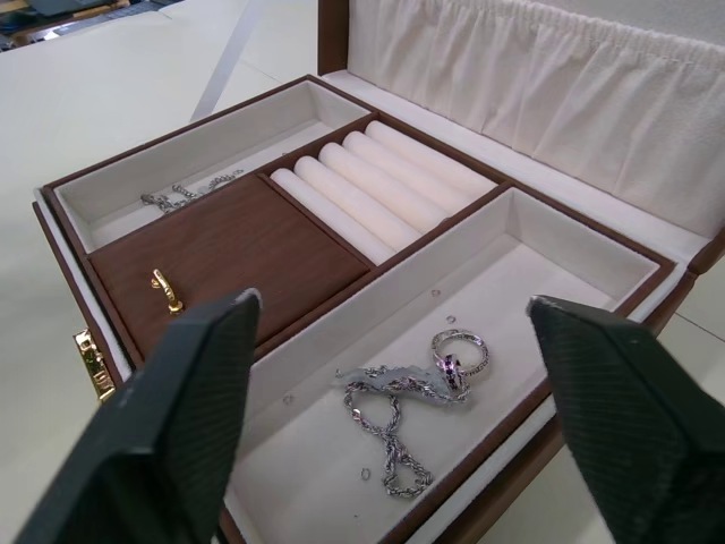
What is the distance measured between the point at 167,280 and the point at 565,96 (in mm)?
178

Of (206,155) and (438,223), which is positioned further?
(206,155)

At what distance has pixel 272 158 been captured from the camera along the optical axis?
257mm

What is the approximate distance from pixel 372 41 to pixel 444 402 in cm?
20.8

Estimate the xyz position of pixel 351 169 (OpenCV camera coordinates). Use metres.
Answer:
(-0.004, -0.047, 0.204)

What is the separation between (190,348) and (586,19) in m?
0.190

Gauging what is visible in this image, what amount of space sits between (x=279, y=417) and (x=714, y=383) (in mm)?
175

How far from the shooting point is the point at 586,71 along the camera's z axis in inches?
7.02

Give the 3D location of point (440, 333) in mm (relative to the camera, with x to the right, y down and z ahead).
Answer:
(28, 22, 158)

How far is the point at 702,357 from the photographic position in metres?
0.186

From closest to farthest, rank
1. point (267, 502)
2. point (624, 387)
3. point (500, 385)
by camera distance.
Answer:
1. point (624, 387)
2. point (267, 502)
3. point (500, 385)

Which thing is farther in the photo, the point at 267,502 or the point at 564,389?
the point at 267,502

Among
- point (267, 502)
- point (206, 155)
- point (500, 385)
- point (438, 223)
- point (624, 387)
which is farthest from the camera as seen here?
point (206, 155)

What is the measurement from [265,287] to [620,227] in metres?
0.136

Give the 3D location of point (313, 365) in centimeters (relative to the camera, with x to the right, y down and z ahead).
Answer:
(-1.6, 3.1, 15.0)

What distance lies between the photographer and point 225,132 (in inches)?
9.56

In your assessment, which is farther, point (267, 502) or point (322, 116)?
point (322, 116)

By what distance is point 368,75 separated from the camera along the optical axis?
26.3 cm

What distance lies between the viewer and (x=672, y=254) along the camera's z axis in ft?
0.521

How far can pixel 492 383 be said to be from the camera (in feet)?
0.481

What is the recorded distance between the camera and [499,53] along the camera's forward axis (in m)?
0.203

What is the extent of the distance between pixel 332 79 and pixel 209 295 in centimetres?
17.2

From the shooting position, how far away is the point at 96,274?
0.165 metres
